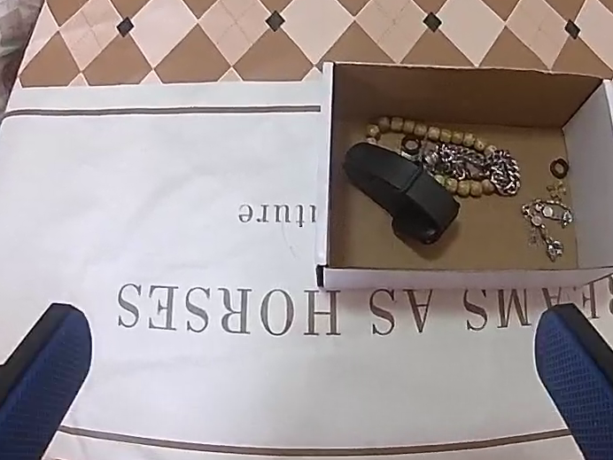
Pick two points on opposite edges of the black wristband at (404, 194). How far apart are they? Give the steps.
Physical span ~ 7.7 cm
Opposite edges: (354, 144), (444, 234)
Span in the image = sqrt((444 - 354)**2 + (234 - 144)**2) = 127 px
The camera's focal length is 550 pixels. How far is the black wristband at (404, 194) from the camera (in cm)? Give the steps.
Depth = focal length * physical span / span in the image = 550 * 7.7 / 127 = 33.3 cm
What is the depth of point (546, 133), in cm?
36.7
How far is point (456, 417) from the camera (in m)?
0.30
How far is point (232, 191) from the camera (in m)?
0.36
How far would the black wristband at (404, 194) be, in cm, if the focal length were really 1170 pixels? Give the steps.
Depth = focal length * physical span / span in the image = 1170 * 7.7 / 127 = 70.9 cm
